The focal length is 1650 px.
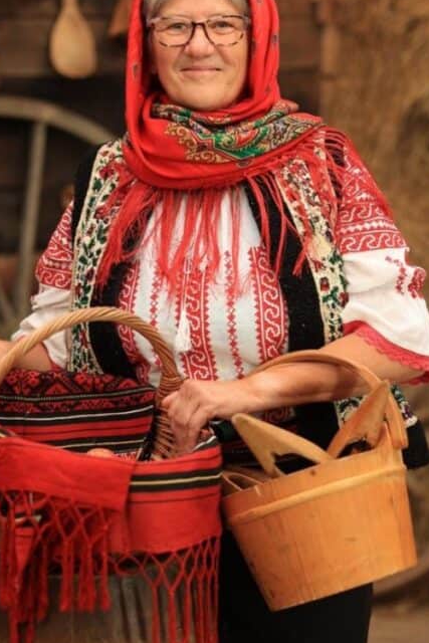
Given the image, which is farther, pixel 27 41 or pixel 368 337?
pixel 27 41

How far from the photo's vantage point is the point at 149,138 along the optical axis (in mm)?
2205

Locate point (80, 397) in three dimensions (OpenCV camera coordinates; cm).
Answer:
(-17, 10, 211)

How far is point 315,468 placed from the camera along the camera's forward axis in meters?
1.93

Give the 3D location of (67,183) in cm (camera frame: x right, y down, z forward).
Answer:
(-40, -38, 452)

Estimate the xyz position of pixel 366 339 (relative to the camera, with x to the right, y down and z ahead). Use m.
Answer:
(0.19, 0.02, 2.11)

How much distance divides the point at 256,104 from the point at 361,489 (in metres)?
0.57

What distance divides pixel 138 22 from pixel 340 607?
83 cm

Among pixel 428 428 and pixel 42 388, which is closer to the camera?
pixel 42 388

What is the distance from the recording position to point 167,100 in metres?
2.26

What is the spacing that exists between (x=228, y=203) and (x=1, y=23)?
2.29 metres

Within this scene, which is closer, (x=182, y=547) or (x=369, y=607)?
(x=182, y=547)

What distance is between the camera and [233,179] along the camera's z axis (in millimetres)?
2201

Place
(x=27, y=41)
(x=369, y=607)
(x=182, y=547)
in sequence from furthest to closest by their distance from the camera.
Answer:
(x=27, y=41) → (x=369, y=607) → (x=182, y=547)

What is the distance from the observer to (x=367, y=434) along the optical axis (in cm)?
200

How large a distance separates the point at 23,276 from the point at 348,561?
2608 millimetres

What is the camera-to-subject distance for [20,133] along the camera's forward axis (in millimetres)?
4436

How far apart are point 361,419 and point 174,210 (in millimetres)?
423

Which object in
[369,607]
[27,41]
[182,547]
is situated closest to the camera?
[182,547]

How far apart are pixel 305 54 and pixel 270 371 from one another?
2.96 metres

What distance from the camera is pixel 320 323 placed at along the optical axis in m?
2.16

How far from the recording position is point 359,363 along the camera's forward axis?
207cm

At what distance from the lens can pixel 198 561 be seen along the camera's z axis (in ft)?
6.51
